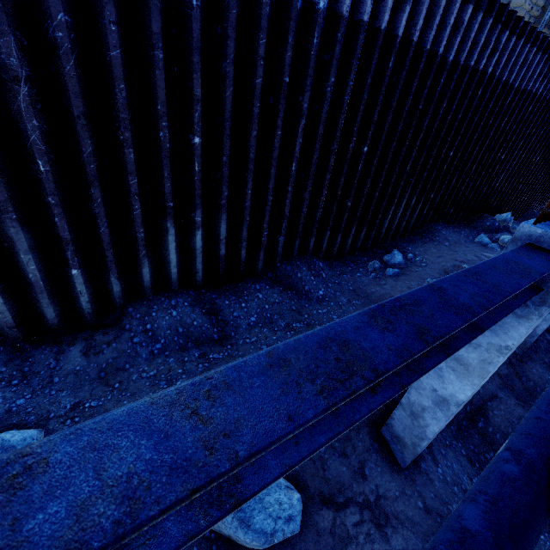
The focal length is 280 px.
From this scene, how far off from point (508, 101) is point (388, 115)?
566 centimetres

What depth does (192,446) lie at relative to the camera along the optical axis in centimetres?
79

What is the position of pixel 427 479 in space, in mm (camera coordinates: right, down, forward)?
(2674, 3593, 4820)

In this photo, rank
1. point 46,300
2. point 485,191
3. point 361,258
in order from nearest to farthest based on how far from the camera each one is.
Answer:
point 46,300 < point 361,258 < point 485,191

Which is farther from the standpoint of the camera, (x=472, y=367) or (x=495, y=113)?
(x=495, y=113)

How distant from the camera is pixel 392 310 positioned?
1475 mm

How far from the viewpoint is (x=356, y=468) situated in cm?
451

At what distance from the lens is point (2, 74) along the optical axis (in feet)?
9.69

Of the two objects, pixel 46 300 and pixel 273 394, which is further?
pixel 46 300

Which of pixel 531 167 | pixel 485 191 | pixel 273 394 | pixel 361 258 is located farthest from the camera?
pixel 531 167

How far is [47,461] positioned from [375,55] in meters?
6.95

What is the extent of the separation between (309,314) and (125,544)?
5.65 metres

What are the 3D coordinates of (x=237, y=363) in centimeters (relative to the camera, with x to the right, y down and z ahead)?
(-14, 34, 105)

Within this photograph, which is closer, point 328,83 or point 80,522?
point 80,522

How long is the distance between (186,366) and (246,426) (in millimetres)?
4262

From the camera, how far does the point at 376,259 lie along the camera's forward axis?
28.1 feet

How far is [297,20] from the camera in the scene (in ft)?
13.9

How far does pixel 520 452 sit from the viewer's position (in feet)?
12.4

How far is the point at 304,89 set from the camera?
4.83 metres

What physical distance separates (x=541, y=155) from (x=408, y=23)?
12.3m

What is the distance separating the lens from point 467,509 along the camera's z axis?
10.5ft

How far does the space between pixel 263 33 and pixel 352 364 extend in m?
4.88

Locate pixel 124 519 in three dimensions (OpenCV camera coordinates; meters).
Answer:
(-0.35, 0.57, 0.65)
